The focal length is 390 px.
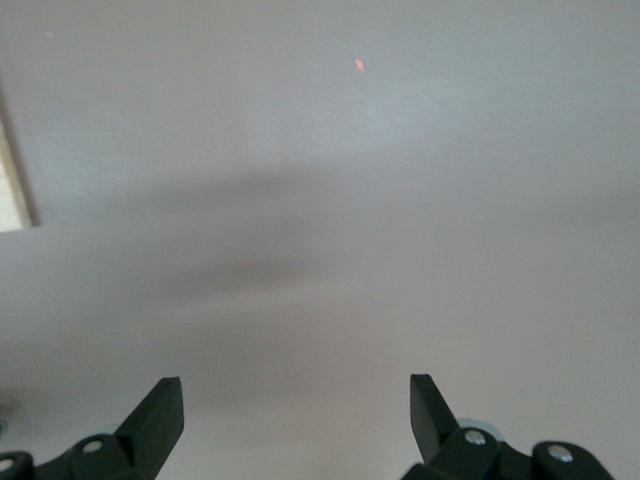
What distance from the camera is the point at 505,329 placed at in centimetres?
50.9

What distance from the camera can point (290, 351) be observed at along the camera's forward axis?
515mm

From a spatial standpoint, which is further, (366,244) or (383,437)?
(383,437)

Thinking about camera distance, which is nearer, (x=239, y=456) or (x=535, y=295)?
(x=535, y=295)

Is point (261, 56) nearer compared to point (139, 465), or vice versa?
point (139, 465)

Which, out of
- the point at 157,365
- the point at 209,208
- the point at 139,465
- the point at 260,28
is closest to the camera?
the point at 139,465

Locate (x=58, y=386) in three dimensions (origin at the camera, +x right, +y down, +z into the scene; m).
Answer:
(-0.363, 0.199, 0.527)

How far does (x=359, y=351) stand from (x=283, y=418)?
0.481 feet

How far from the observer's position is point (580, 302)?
0.500 m

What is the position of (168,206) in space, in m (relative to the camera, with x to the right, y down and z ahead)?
(-0.188, -0.043, 0.471)

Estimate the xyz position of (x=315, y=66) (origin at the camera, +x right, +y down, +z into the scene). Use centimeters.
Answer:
(-0.8, -19.8, 43.5)

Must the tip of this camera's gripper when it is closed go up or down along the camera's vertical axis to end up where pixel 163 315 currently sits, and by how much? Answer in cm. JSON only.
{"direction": "down", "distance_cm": 3.7}

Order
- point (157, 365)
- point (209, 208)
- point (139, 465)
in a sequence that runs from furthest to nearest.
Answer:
point (157, 365), point (209, 208), point (139, 465)

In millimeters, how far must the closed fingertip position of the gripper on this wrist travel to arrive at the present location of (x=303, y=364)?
371

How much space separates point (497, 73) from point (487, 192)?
0.444ft

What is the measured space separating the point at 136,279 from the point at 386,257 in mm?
319

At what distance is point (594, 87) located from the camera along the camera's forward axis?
440 mm

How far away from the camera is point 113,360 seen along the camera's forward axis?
20.39 inches

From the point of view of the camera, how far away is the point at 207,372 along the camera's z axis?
1.714ft

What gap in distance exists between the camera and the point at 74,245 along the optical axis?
1.581 feet

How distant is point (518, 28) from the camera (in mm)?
426

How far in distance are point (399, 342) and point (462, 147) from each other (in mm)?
259

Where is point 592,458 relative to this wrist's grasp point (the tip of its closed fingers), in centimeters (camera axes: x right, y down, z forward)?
(7.6, -0.7, -7.1)

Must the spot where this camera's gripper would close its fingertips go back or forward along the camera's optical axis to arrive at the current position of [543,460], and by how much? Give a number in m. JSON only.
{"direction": "back", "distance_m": 0.070}

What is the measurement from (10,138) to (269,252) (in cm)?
33.2

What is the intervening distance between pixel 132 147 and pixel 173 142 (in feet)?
0.163

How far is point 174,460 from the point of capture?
0.553 meters
